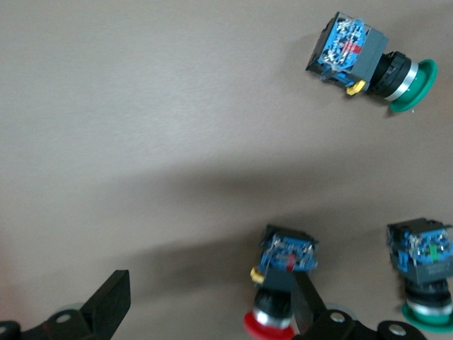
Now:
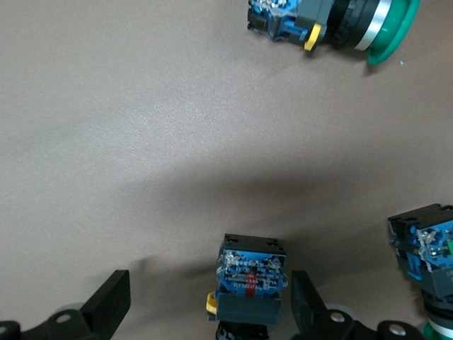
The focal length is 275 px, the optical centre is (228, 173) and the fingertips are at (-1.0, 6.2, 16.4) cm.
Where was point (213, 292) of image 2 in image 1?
[257, 267]
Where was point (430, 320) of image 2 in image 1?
[408, 300]
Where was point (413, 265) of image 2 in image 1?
[402, 261]
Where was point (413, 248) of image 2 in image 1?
[405, 248]
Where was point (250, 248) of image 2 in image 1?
[292, 237]
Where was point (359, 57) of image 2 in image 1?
[384, 103]
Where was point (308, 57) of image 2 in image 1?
[347, 98]
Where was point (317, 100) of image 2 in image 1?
[346, 129]
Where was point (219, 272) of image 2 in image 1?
[268, 253]
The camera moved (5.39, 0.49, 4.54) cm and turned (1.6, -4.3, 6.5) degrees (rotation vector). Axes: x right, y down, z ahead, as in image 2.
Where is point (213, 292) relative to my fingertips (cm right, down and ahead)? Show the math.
Match in image 1: (257, 267)
Lens distortion: small
Without the rotation = (257, 267) rotated by (-1.6, 4.3, -6.5) degrees = (290, 272)
Shift in x = 290 - 213 = 77 px
Pixels from centre = 290 - 228 = 62 px
Depth = (focal length * move right - pixels from centre * move ahead) / shift = (275 * 5.39 - 62 * 4.54) / 77 = (1482.25 - 281.48) / 77 = 1200.77 / 77 = 15.6 cm
Right of the camera = (x - centre x) * depth / focal length = (213 - 228) * 15.6 / 275 = -0.9 cm
Down from the camera = (y - centre y) * depth / focal length = (292 - 173) * 15.6 / 275 = 6.8 cm
Offset = (right, down, depth) - fingertips = (-0.9, 6.8, 15.6) - (-1.0, 6.2, 16.4) = (0.1, 0.6, -0.8) cm
Between the fingers? yes
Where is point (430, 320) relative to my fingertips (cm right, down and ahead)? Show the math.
Match in image 1: (408, 300)
Lens distortion: small
Without the rotation = (408, 300) rotated by (-1.6, 4.3, -6.5) degrees = (457, 293)
Shift in x = 457 - 430 = 27 px
Pixels from centre = 457 - 228 = 229 px
Depth = (focal length * move right - pixels from centre * move ahead) / shift = (275 * 5.39 - 229 * 4.54) / 27 = (1482.25 - 1039.66) / 27 = 442.59 / 27 = 16.4 cm
Right of the camera ≈ 12.2 cm
Down from the camera ≈ 8.9 cm
Offset = (right, down, depth) - fingertips = (12.2, 8.9, 16.4) - (-1.0, 6.2, 16.4) = (13.2, 2.7, 0.0) cm
Between the fingers? no
